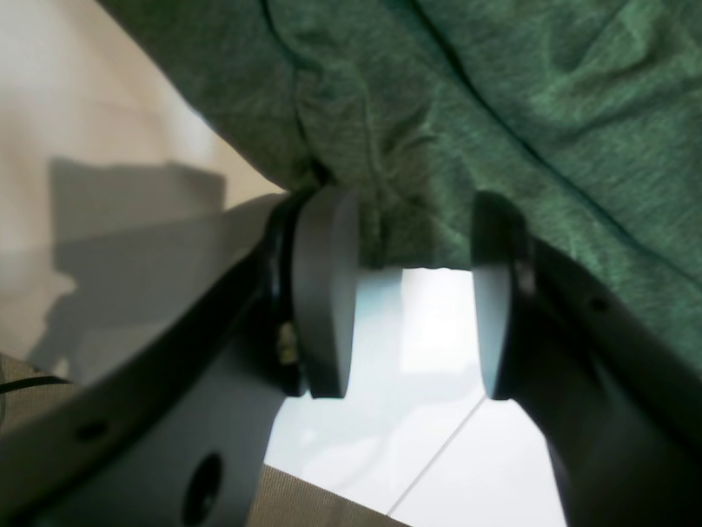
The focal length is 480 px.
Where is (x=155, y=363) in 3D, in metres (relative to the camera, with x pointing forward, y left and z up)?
(0.070, 0.027, -0.014)

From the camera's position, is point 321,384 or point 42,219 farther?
point 42,219

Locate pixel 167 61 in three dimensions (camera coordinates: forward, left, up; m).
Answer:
(0.138, 0.050, 0.056)

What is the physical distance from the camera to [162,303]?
0.162m

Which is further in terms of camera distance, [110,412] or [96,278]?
[96,278]

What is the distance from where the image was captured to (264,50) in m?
0.134

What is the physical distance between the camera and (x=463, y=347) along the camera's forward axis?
0.591 feet

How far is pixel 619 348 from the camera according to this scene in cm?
6.4

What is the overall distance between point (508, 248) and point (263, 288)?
4.4 cm

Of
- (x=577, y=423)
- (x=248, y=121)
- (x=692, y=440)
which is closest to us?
(x=692, y=440)

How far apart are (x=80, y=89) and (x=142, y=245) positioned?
0.154 ft

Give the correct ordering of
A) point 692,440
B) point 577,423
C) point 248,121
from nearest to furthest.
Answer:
point 692,440 < point 577,423 < point 248,121

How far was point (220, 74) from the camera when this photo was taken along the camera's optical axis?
0.138 m

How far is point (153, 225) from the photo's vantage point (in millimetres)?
157

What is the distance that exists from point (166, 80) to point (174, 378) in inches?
4.13

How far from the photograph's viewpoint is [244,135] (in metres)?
0.141

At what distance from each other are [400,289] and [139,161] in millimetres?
92

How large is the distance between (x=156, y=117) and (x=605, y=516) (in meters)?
0.147

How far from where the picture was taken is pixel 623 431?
59 millimetres

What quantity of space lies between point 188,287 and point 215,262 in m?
0.012

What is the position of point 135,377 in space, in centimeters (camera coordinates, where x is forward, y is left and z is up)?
(6.7, 2.8, -1.5)

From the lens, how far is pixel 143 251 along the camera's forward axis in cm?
15.8

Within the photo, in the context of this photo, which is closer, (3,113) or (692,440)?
(692,440)
